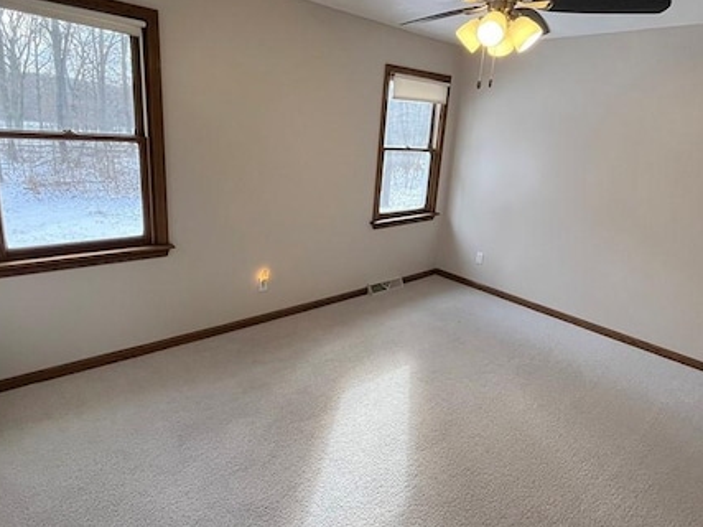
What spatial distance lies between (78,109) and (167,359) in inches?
61.1

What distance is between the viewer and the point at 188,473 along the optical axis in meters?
2.01

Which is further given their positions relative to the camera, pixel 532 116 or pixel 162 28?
pixel 532 116

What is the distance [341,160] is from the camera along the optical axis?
3.57 m

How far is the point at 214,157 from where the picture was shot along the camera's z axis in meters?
2.86

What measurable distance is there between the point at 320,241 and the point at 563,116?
230 cm

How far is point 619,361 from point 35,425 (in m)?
3.67

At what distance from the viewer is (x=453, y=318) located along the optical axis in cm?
376

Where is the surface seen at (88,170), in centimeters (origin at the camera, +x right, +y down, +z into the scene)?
(-145, -52, 244)

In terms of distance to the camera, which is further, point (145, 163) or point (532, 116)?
point (532, 116)

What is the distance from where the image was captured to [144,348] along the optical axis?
291 centimetres

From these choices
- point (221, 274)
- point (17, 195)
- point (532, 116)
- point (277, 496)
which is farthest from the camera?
point (532, 116)

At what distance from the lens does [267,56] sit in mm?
2889

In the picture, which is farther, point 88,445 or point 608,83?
point 608,83

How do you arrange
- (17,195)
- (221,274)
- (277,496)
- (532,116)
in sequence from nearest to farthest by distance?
(277,496)
(17,195)
(221,274)
(532,116)

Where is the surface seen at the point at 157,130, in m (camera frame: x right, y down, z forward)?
(-1.13, -0.78, 2.55)

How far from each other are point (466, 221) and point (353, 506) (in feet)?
10.5

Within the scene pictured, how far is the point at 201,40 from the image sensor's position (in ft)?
8.51

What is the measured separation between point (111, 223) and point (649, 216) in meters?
3.73

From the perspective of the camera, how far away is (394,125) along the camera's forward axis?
3.97 m

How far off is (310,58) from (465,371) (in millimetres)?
2444

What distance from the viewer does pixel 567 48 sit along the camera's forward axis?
11.3 ft

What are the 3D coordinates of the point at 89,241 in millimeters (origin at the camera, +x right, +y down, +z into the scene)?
(-1495, -133, 2557)
